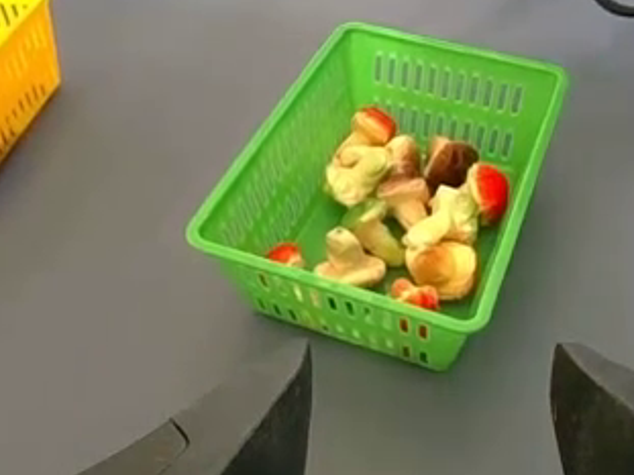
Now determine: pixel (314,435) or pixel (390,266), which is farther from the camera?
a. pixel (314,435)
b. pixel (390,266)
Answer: b
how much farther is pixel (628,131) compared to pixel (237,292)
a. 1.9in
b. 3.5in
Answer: a
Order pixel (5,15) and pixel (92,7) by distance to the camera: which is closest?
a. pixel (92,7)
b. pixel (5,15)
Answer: b
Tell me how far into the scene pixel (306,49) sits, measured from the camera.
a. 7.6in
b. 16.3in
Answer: b
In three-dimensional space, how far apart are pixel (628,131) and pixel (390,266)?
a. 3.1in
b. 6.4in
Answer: b
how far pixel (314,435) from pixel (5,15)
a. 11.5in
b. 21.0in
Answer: a
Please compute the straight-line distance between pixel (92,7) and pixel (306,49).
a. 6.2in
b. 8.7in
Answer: a
